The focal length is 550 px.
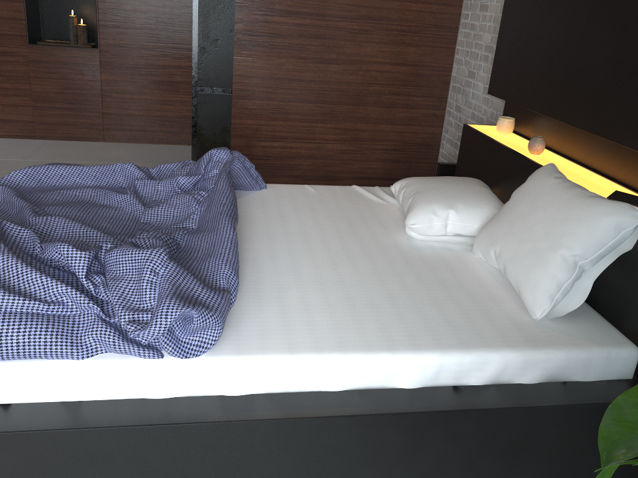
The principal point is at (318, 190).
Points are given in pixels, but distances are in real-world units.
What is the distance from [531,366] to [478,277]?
0.45m

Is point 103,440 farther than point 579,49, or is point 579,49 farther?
point 579,49

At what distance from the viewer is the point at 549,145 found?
2.57m

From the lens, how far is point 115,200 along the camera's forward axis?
84.7 inches

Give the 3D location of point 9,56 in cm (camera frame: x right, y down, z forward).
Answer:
(-253, -109, 449)

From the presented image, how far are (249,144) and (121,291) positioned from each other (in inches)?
95.9

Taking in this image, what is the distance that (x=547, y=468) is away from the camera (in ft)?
5.22

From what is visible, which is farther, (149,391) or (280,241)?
(280,241)

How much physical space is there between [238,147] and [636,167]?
2.47 meters

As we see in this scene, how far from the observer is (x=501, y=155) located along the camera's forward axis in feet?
8.40

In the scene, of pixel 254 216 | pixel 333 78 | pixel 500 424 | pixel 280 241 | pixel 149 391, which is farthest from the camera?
pixel 333 78

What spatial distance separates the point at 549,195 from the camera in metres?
1.88

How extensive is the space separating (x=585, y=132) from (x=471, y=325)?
1128mm

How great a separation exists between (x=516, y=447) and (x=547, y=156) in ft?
4.30

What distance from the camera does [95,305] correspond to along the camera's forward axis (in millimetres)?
1408

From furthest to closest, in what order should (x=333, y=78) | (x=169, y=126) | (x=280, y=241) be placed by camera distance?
(x=169, y=126), (x=333, y=78), (x=280, y=241)

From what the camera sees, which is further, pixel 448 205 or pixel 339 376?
pixel 448 205

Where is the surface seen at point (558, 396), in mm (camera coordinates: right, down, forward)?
(675, 583, 1551)

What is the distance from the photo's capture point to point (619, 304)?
179 cm

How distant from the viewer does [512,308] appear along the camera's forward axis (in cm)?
179

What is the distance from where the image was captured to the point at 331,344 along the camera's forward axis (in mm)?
1522

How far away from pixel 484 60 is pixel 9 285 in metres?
2.88

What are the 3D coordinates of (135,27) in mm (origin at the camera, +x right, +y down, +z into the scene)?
(-1522, -1353, 4566)
